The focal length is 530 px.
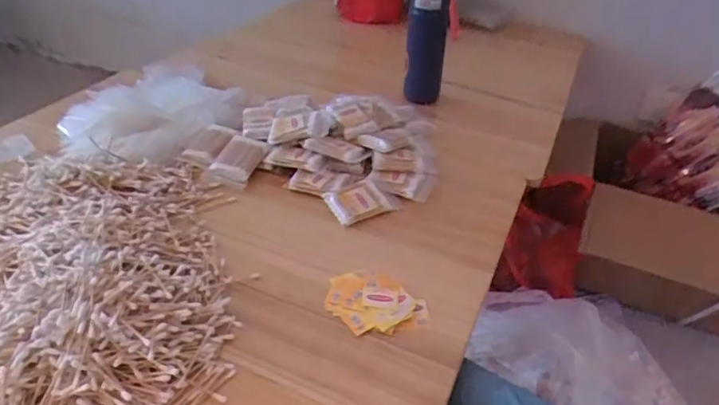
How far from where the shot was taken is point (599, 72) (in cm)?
122.6

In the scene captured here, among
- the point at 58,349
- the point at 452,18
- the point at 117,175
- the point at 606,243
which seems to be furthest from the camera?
the point at 606,243

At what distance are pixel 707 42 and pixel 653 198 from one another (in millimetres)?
523

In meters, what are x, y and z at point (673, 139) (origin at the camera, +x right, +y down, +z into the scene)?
(0.744, -0.148, 1.251)

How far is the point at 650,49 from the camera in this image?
4.255 feet

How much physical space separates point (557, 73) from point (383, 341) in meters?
0.853

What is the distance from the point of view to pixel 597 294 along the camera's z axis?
1.301 metres

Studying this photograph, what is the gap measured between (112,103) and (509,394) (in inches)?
27.06

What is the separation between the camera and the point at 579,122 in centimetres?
120.6

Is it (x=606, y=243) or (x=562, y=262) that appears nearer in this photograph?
(x=606, y=243)

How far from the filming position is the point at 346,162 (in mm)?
747

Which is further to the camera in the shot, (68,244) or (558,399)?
(558,399)

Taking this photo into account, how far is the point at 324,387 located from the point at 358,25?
945mm

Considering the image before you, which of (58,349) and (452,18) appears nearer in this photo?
(58,349)

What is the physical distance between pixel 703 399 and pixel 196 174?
3.969 feet

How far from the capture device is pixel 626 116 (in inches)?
51.51

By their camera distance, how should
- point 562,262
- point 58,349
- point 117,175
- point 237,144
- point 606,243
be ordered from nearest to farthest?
point 58,349
point 117,175
point 237,144
point 606,243
point 562,262

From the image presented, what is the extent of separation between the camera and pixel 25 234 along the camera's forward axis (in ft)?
1.968

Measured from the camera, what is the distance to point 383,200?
2.314ft

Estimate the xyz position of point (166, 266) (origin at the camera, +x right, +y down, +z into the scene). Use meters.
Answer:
(-0.206, 0.069, 0.564)

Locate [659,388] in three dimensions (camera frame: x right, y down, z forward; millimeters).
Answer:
(520, 322, 913)

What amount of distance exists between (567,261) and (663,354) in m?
0.311

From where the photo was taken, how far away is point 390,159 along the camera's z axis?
75.6cm
